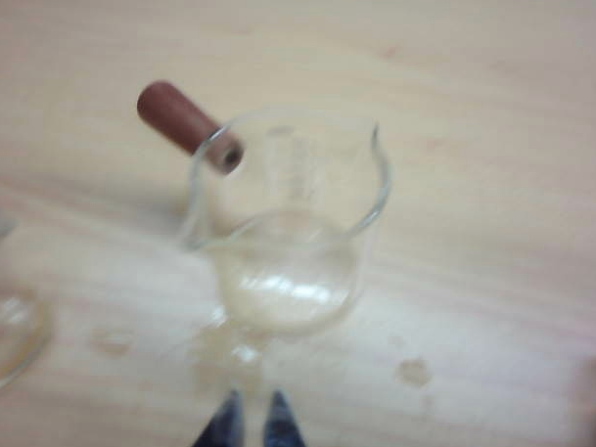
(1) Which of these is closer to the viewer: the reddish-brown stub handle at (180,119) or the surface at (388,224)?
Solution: reddish-brown stub handle at (180,119)
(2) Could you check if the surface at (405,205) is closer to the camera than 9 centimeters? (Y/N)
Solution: N
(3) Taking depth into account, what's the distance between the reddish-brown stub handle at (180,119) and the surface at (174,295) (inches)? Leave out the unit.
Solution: 2.5
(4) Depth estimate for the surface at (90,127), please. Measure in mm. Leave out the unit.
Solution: 223
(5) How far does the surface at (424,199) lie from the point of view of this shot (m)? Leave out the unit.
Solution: 0.203
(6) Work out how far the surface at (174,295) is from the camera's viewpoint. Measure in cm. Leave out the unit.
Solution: 16.6
